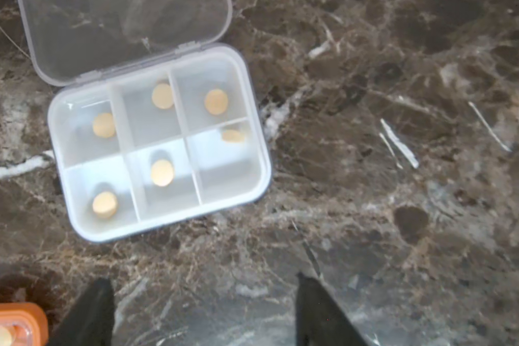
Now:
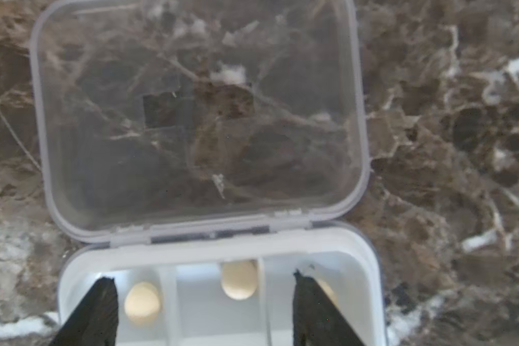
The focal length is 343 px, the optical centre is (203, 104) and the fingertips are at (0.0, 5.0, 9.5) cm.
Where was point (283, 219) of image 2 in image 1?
[184, 48]
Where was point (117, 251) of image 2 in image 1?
[81, 88]
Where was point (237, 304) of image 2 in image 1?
[165, 112]
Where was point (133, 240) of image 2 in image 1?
[91, 79]
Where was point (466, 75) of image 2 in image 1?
out of view
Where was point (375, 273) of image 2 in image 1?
[244, 69]
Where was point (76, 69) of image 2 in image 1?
out of view
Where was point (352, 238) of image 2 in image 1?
[228, 51]
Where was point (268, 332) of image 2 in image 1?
[185, 129]
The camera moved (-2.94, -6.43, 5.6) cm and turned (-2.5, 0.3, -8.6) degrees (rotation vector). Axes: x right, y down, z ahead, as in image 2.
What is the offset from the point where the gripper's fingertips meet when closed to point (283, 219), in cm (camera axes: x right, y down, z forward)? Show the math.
Match in image 1: (184, 48)
Lens distortion: small
Corrected for the turn = (184, 48) rotated by (2.5, -0.3, 8.6) degrees = (192, 30)
Disparity in y = 30 - 219 = -189 px
Pixels from centre = 30 - 104 = -74 px
Depth = (focal length * move down - pixels from centre * move ahead) / disparity = (343 * (-6.43) - (-74) * 5.6) / (-189) = (-2205.49 - (-414.4)) / (-189) = -1791.09 / (-189) = 9.5 cm
Right of the camera: about 2.2 cm
Down from the camera: about 3.0 cm
Offset = (right, down, depth) - fingertips = (2.2, 3.0, 9.5) - (0.0, 5.0, 9.5) = (2.2, -2.0, 0.0) cm
Between the fingers? no
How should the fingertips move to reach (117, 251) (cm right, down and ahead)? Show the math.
Match in image 1: (81, 88)
Lens distortion: small
Corrected for the turn = (81, 88) rotated by (2.5, -0.3, 8.6) degrees = (83, 55)
Disparity in y = 55 - 251 = -196 px
Pixels from centre = 55 - 104 = -49 px
Depth = (focal length * move down - pixels from centre * move ahead) / disparity = (343 * (-6.43) - (-49) * 5.6) / (-196) = (-2205.49 - (-274.4)) / (-196) = -1931.09 / (-196) = 9.9 cm
Right of the camera: about -2.5 cm
Down from the camera: about 4.0 cm
Offset = (right, down, depth) - fingertips = (-2.5, 4.0, 9.9) - (0.0, 5.0, 9.5) = (-2.5, -1.0, 0.4) cm
Between the fingers? maybe
